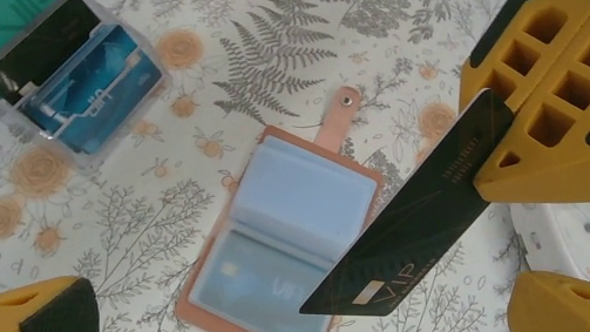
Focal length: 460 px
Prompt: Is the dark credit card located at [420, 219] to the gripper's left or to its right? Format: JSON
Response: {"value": "right"}

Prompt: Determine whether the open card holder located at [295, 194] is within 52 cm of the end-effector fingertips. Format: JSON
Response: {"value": true}

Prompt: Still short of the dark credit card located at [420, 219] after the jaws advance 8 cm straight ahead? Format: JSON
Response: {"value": false}

